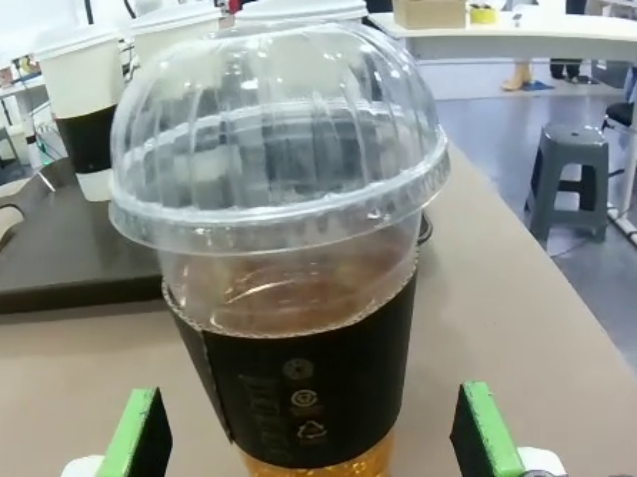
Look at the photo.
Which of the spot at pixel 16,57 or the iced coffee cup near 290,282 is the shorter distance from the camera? the iced coffee cup near 290,282
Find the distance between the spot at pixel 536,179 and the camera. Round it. ~2.0 m
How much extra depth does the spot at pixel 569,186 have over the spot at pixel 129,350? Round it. ~1.8 m
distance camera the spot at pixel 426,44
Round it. ~1.4 m
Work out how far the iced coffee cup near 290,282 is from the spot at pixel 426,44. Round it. ~1.5 m
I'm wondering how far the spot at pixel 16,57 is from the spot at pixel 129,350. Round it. ~2.1 m
